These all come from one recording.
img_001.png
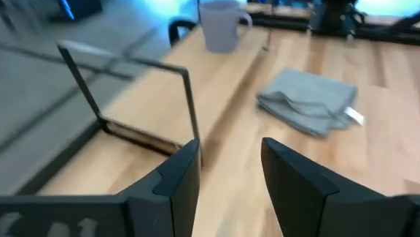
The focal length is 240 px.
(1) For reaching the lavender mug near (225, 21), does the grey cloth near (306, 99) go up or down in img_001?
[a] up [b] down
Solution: [a]
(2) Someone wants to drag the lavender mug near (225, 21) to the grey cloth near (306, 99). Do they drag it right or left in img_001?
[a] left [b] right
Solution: [b]
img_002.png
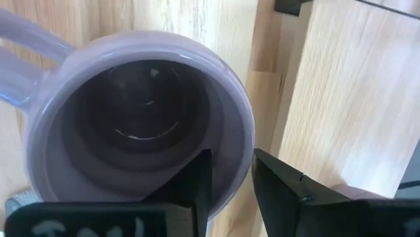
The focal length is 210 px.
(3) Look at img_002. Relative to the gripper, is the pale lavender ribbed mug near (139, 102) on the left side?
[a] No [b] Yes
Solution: [b]
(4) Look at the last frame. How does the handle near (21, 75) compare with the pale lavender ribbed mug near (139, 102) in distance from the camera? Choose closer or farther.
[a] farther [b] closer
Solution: [b]
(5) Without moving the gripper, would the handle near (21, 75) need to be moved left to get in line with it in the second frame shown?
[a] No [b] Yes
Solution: [a]
